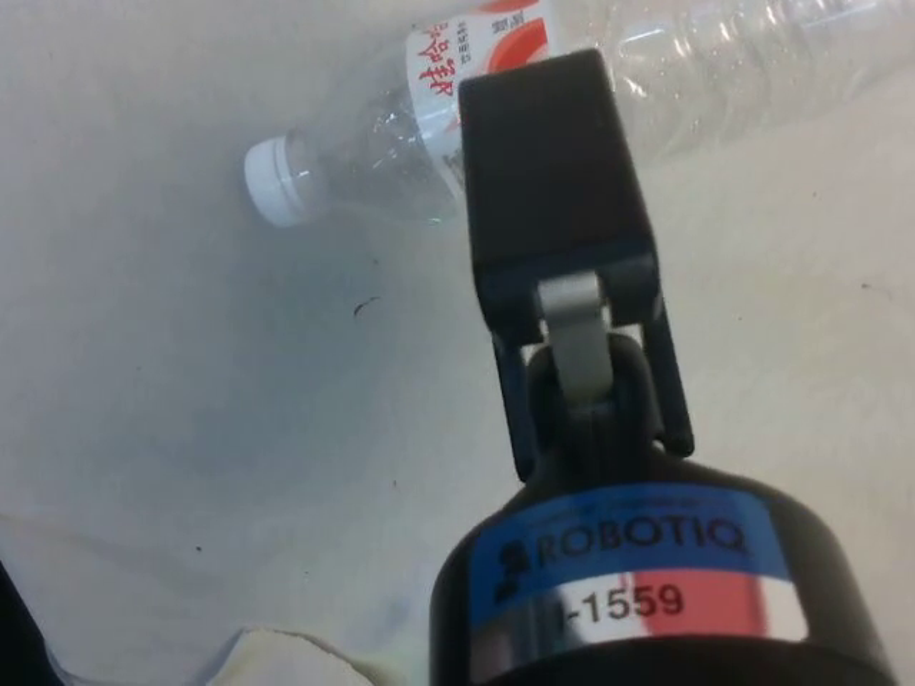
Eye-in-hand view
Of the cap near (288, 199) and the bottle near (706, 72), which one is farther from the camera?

cap

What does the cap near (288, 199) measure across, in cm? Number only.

2.3

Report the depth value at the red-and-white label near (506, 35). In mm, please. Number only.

270

